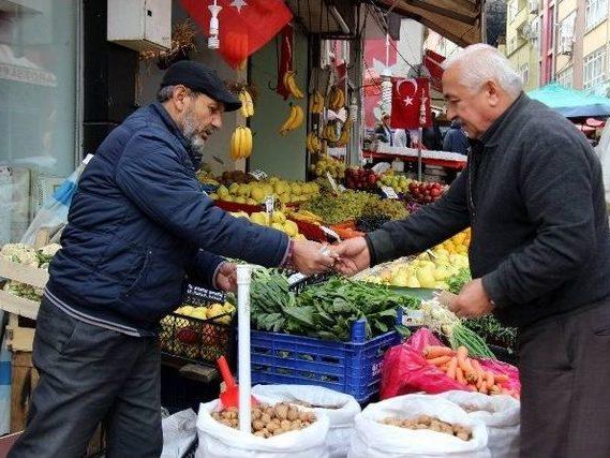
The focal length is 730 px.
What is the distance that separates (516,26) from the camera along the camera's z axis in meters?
57.0

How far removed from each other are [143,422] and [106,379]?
380 mm

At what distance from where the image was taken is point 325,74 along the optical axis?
46.6 ft

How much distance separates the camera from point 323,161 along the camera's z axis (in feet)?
43.5

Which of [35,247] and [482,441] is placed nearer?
[482,441]

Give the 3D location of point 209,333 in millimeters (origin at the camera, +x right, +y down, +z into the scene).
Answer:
(-534, 582, 4117)

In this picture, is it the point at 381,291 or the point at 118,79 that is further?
the point at 118,79

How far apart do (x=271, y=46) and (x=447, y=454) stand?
9480 mm

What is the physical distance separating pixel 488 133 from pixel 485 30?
9976mm

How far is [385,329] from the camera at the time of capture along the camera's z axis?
3.91 m

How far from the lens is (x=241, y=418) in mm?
2812

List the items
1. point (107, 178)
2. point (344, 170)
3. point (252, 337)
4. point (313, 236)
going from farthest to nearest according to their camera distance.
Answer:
point (344, 170) → point (313, 236) → point (252, 337) → point (107, 178)

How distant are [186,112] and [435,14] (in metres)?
9.43

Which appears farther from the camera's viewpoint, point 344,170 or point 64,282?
point 344,170

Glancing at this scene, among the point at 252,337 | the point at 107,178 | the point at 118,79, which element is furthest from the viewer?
the point at 118,79

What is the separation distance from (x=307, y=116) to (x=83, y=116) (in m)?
8.12

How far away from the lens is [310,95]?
13156mm

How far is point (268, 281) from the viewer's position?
14.0 ft

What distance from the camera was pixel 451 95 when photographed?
2.80 m

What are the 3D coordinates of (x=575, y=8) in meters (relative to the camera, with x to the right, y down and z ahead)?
(15.29, -12.50, 41.32)

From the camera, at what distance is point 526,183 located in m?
2.53

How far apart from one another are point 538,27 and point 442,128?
30738mm

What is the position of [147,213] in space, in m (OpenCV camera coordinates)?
(-0.61, -0.06, 2.83)
